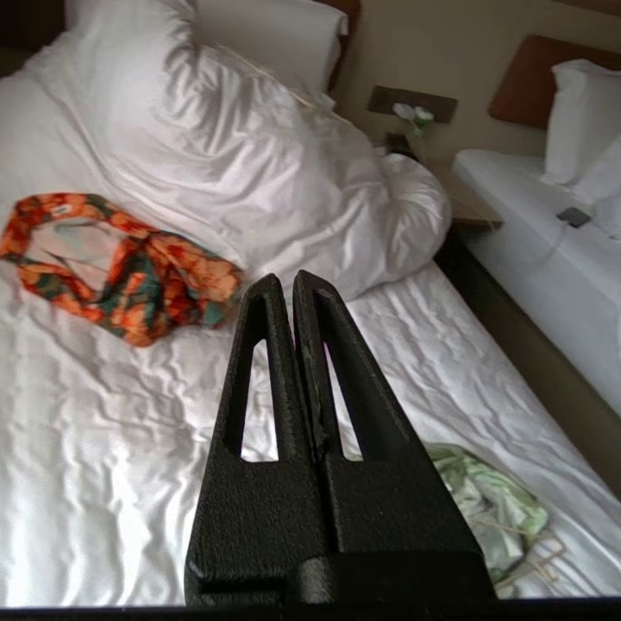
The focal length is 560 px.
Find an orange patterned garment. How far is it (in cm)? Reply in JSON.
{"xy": [121, 272], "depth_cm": 93.9}
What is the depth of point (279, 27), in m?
1.486
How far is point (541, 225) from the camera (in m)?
1.714
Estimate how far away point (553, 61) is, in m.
1.926
